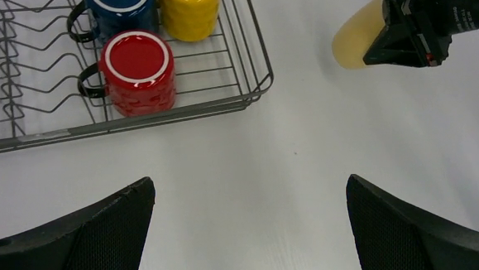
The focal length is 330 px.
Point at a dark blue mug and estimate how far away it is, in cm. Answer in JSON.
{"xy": [120, 0], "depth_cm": 39.1}
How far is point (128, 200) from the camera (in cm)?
12.1
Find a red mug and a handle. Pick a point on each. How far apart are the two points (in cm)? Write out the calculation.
Red mug: pixel (136, 66), depth ≈ 36.6 cm
Handle: pixel (79, 37), depth ≈ 43.6 cm
Difference across the image ≈ 11.7 cm
Depth difference = 43.6 − 36.6 = 7.0 cm
Total distance = √(difference across the image² + depth difference²) = √(11.7² + 7.0²) = 13.6 cm
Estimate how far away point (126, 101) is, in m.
0.39
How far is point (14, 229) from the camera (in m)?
0.38
